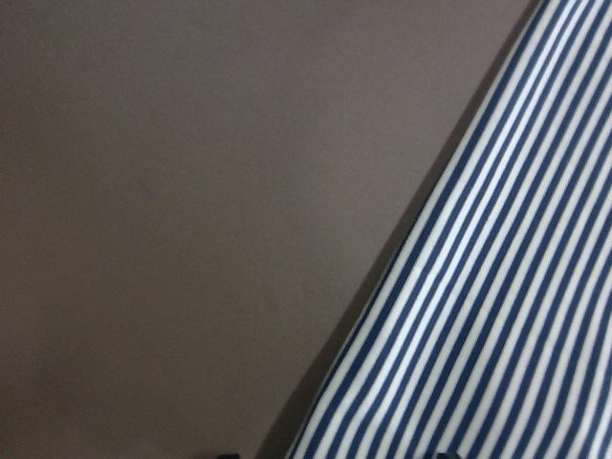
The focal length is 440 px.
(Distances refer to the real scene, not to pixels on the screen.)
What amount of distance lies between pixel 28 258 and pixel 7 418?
54 mm

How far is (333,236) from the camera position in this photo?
0.528 ft

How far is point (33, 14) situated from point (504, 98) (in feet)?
0.589

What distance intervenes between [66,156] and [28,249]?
35mm

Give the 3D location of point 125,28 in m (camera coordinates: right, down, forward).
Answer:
(-0.068, -0.077, 0.167)

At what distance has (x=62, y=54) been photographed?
0.541ft

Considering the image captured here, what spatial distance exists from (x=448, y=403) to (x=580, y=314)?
0.057 metres

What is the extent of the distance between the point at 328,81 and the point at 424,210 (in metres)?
0.060

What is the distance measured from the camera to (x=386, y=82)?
0.168 meters

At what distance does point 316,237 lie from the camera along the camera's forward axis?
0.161m

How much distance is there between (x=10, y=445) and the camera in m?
0.148

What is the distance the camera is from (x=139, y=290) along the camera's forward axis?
156mm

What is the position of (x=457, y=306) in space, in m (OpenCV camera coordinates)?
(0.053, 0.026, 0.156)

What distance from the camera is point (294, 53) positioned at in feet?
0.552

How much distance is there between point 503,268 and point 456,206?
28 mm

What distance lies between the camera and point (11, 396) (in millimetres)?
150

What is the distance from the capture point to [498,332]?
0.511 feet

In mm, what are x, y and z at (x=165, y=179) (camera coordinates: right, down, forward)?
(-51, -19, 161)
